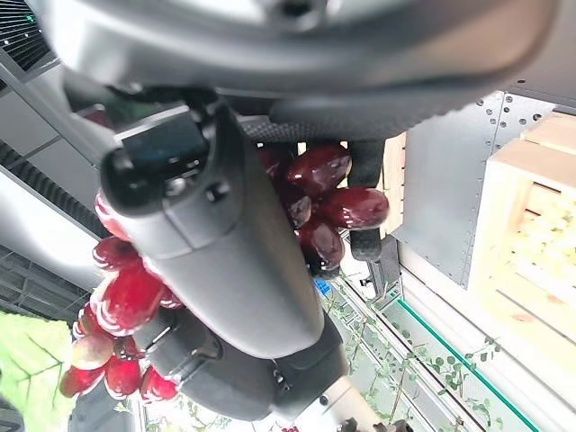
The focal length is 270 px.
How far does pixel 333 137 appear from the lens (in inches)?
3.35

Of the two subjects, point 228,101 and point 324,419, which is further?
point 324,419

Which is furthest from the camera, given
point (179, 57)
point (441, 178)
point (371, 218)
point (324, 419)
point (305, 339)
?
point (441, 178)

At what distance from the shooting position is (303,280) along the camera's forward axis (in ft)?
0.261

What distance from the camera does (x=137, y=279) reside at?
0.097 m

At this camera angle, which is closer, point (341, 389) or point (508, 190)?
point (341, 389)

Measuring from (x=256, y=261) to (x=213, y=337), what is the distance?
10.1 cm

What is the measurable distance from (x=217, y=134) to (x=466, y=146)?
629mm

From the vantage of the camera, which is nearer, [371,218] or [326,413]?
[371,218]

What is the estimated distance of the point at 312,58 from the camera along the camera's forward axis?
0.044m

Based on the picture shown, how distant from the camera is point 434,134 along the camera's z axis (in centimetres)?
59.3

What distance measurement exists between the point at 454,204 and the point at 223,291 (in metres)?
0.744

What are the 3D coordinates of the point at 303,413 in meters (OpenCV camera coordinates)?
(0.012, 0.128, 0.183)

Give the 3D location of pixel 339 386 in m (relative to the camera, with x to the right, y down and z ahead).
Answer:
(0.037, 0.115, 0.191)

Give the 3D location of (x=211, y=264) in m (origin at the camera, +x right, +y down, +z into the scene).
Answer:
(-0.017, 0.009, 0.060)

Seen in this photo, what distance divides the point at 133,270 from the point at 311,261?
2.57 inches

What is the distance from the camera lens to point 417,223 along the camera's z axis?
856 mm

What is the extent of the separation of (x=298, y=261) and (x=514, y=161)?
0.426 metres

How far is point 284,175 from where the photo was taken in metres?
0.104

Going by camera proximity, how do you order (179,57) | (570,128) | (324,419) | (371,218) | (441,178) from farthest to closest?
(441,178)
(570,128)
(324,419)
(371,218)
(179,57)

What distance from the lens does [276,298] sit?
0.231ft

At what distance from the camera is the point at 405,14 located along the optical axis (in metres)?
0.039

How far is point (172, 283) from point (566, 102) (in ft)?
1.798
